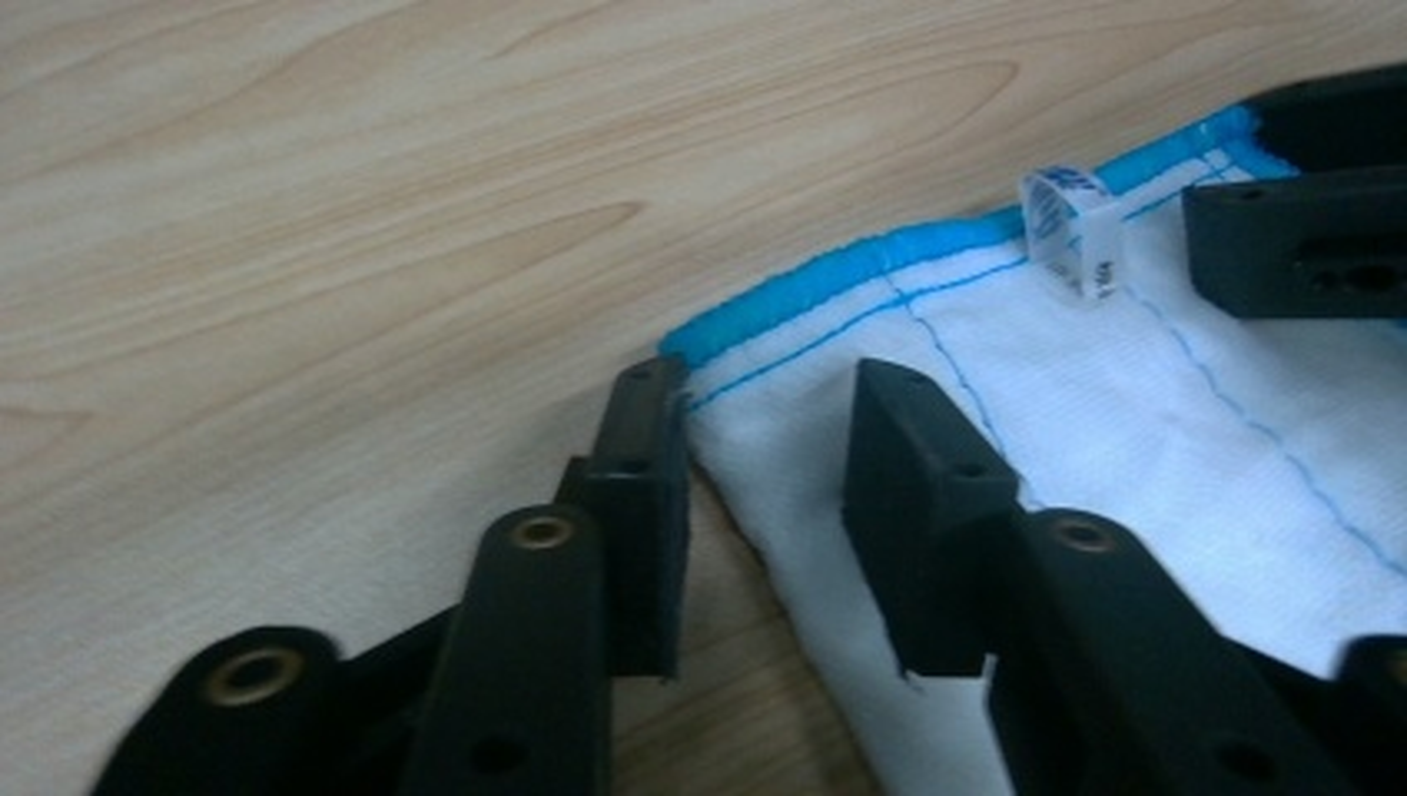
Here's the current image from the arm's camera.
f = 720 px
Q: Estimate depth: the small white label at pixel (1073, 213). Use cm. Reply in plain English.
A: Along the camera's viewing axis, the small white label at pixel (1073, 213) is 10.4 cm out.
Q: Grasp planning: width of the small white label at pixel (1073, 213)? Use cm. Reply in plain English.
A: The small white label at pixel (1073, 213) measures 1.3 cm across.
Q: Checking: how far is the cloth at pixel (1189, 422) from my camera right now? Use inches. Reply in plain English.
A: The distance from the camera to the cloth at pixel (1189, 422) is 4.1 in.
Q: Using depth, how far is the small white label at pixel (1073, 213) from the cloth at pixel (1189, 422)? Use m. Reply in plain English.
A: The distance separating the small white label at pixel (1073, 213) and the cloth at pixel (1189, 422) is roughly 0.035 m.
